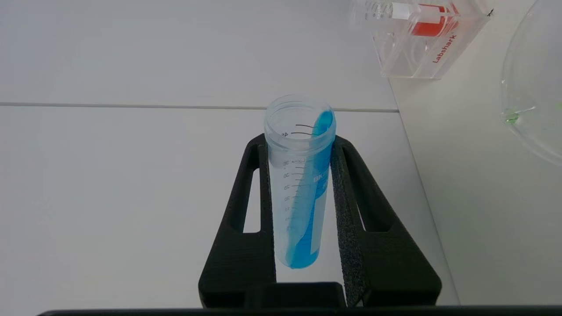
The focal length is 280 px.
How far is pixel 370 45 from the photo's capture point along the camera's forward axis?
1.672ft

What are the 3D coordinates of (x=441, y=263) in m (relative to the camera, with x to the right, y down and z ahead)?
(0.198, 0.130, 0.340)

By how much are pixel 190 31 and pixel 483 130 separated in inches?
17.85

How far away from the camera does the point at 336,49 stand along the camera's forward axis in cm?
49.9

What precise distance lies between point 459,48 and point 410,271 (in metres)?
0.319

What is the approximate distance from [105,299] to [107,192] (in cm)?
12.3

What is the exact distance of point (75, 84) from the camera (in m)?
0.416

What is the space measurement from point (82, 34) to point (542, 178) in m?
0.629

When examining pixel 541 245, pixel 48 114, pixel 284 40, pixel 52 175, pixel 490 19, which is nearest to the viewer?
pixel 541 245

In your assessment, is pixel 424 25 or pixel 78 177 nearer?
pixel 424 25

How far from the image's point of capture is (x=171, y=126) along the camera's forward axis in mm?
400

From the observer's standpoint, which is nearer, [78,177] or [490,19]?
[490,19]

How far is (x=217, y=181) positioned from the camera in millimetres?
366

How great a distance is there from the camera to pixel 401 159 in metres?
0.408

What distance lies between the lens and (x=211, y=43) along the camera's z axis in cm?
47.8

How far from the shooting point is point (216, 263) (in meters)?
0.073

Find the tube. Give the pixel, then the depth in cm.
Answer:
[300, 193], 13.2 cm

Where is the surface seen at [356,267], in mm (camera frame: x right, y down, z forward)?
(21, 30, 76)
